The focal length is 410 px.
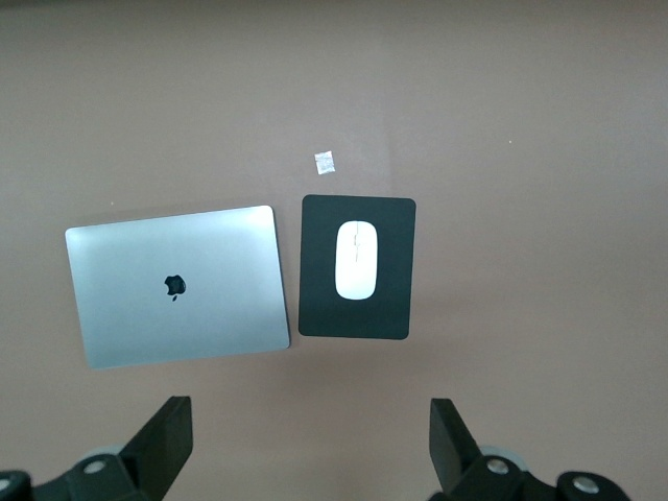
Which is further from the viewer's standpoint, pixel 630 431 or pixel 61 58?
pixel 630 431

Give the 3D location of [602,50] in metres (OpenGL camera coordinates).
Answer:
(0.373, 0.287, -0.563)

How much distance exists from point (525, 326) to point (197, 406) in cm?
50.9

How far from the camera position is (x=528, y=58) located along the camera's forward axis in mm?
565

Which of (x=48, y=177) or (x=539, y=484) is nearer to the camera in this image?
(x=539, y=484)

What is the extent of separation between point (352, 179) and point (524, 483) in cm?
51.2

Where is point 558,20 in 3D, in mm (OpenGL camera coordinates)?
(310, 328, -560)

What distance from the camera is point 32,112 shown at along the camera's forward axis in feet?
1.89

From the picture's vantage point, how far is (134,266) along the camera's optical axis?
1.916 feet

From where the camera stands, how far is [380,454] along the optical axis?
619 millimetres

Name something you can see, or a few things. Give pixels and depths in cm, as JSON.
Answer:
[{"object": "small white scrap", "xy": [326, 162], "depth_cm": 58.0}, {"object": "mouse", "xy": [356, 260], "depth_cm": 59.1}]

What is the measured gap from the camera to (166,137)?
579mm

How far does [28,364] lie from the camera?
61.0 cm

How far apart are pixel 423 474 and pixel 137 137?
66.2 cm

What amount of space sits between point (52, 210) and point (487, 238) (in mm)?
639

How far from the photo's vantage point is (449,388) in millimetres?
609

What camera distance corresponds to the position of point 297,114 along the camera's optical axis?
22.62 inches

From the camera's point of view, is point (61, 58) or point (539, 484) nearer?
point (539, 484)
